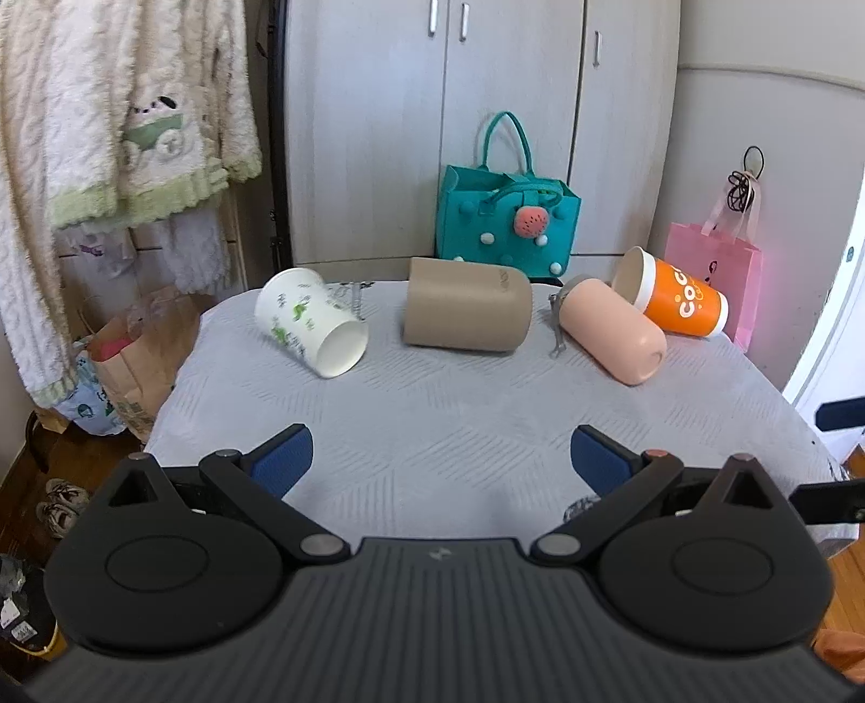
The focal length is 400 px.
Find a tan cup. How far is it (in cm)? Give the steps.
Location: (460, 303)
Edge pixels: (407, 300), (531, 312)
Size in the image = √((531 - 407)² + (312 - 300)²) = 125 px
Actual size ≈ 10.1 cm
Distance = focal length × actual size / size in the image = 400 × 10.1 / 125 = 32.3 cm
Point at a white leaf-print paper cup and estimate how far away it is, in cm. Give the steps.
Location: (295, 309)
Edge pixels: (286, 348), (335, 299)
Size in the image = √((335 - 286)² + (348 - 299)²) = 69 px
Actual size ≈ 5.5 cm
Distance = focal length × actual size / size in the image = 400 × 5.5 / 69 = 31.9 cm
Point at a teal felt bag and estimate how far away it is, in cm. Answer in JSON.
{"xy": [485, 208], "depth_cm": 75.8}
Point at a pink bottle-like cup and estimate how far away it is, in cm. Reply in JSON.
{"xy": [623, 340], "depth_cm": 31.2}
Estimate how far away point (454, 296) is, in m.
0.315
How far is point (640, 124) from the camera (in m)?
0.911
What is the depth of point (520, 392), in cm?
31.0
